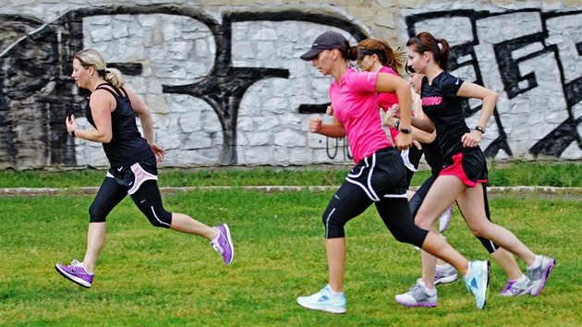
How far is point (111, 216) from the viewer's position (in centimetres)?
1866

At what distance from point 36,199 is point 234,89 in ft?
14.7

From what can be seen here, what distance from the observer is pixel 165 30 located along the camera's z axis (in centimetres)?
2416

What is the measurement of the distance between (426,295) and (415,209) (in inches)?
76.4

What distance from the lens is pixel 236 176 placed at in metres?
23.7

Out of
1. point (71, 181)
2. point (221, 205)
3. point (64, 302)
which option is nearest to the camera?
point (64, 302)

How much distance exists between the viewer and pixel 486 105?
11227mm

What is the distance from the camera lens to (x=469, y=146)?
440 inches

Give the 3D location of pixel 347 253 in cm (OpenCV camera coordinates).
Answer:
(52, 82, 1462)

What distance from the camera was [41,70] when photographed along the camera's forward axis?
2408 centimetres

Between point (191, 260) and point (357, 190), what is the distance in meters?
4.01

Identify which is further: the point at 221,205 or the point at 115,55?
the point at 115,55

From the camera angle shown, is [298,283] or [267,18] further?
[267,18]

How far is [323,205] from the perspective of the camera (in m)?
19.6

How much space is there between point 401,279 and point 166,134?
12041 mm

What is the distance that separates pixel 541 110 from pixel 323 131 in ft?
44.9

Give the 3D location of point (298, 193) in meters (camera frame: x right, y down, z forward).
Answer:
(0.10, 0.39, 20.94)

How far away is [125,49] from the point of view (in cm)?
2414

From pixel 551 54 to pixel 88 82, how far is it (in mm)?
13420

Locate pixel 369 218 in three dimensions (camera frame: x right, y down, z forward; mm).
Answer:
(876, 617, 18047)

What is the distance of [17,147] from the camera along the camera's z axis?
24312mm

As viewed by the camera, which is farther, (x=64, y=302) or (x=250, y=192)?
(x=250, y=192)

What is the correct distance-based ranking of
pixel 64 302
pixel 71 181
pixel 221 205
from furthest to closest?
1. pixel 71 181
2. pixel 221 205
3. pixel 64 302
